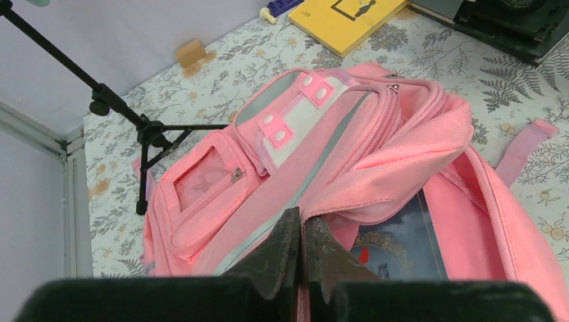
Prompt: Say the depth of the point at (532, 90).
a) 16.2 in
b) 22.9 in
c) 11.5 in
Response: a)

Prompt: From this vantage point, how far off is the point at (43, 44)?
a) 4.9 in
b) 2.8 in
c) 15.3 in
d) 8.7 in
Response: c)

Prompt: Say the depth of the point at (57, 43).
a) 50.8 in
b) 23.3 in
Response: b)

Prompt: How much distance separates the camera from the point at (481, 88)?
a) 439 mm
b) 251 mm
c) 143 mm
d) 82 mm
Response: a)

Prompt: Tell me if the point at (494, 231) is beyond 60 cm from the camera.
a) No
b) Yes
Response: a)

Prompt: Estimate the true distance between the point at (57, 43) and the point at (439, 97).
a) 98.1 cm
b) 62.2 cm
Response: b)

